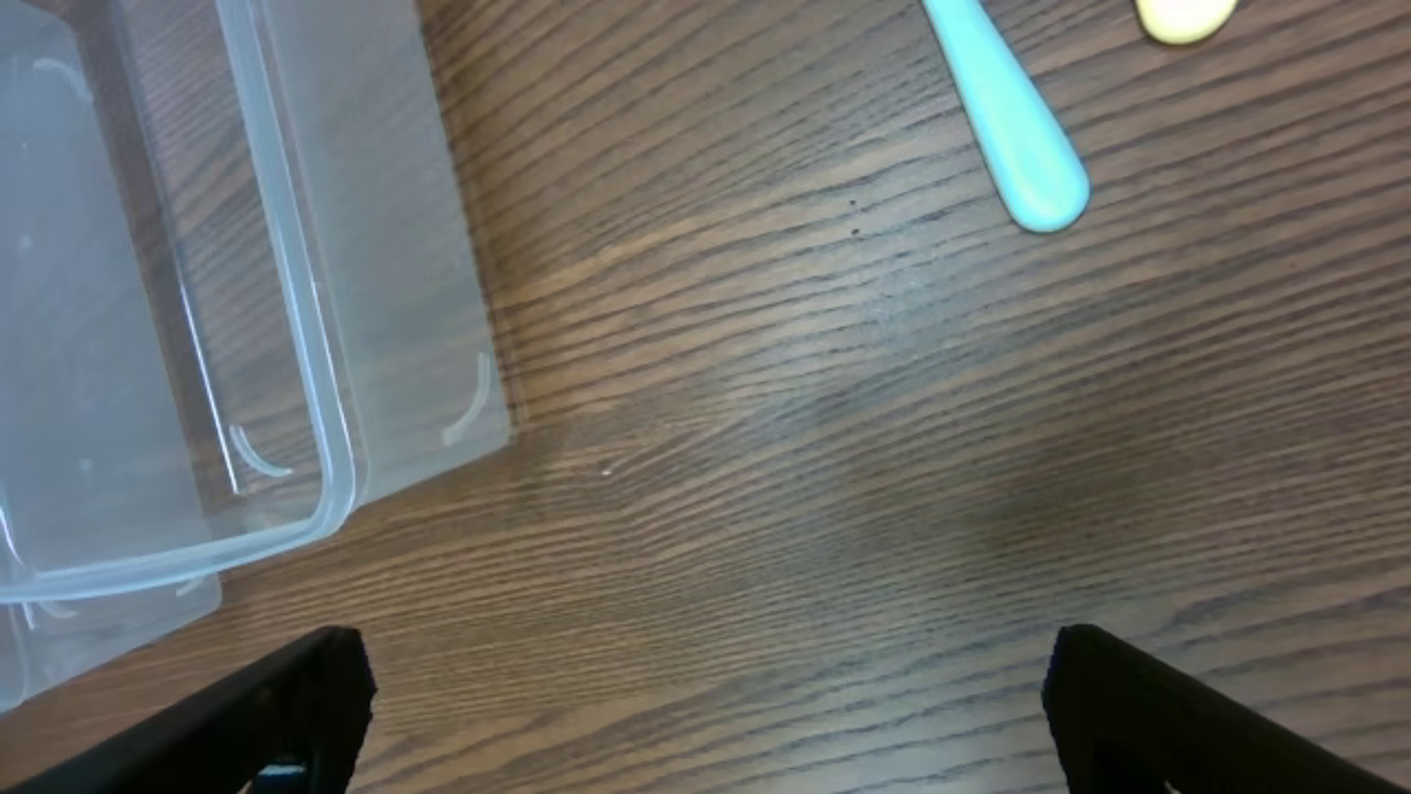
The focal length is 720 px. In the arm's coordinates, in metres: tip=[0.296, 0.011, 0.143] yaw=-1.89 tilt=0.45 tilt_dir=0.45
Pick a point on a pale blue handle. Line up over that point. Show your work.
Pale blue handle: pixel (1037, 166)
Where the gripper would land: (846, 452)
Gap right in the image ≈ 0.053 m
Gap up in the image ≈ 0.088 m
Image right, in the arm's axes = (cos(yaw), sin(yaw)) = (cos(-1.89), sin(-1.89)) = (-0.314, -0.949)
Image up, in the arm's axes = (-sin(yaw), cos(yaw)) = (0.949, -0.314)
Move = gap right · image right + gap up · image up = 0.053 · (-0.314, -0.949) + 0.088 · (0.949, -0.314) = (0.067, -0.078) m
Target = tip + move = (0.296, 0.011) + (0.067, -0.078) = (0.363, -0.067) m
Distance to move = √(0.067² + (-0.078)²) = 0.103 m
Lined up to begin with (within 0.02 m)? 0.103 ≥ 0.02, so no
